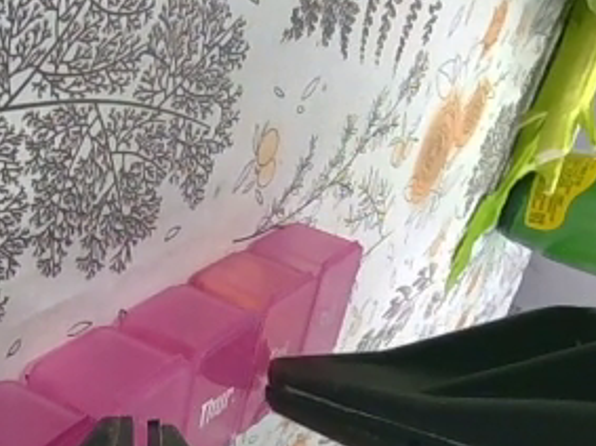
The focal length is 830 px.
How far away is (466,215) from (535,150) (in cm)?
5.4

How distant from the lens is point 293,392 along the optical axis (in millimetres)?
192

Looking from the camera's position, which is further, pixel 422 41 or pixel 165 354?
pixel 422 41

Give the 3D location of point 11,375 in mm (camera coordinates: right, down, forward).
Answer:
(-54, 28, 149)

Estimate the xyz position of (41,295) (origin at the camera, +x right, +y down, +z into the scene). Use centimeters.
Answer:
(-4.8, 1.3, 14.9)

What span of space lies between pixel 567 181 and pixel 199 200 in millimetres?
365

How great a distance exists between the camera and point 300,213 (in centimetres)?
24.9

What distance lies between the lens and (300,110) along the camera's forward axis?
0.22 meters

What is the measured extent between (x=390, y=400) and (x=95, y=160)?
3.20 inches

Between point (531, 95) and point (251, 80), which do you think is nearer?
point (251, 80)

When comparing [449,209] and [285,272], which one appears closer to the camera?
[285,272]

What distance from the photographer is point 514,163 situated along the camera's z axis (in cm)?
48.6

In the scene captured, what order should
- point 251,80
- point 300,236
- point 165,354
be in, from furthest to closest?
point 300,236 → point 251,80 → point 165,354

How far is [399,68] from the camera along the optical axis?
27.9 cm

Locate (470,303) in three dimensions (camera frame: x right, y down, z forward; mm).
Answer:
(112, 55, 572)

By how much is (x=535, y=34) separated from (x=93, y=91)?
0.33m

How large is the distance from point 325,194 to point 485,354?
0.08 metres

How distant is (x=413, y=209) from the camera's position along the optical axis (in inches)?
14.09

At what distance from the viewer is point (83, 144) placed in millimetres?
146

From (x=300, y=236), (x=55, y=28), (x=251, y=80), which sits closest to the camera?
(x=55, y=28)

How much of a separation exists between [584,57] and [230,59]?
32.2 cm

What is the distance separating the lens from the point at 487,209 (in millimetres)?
478

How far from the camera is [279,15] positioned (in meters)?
0.20
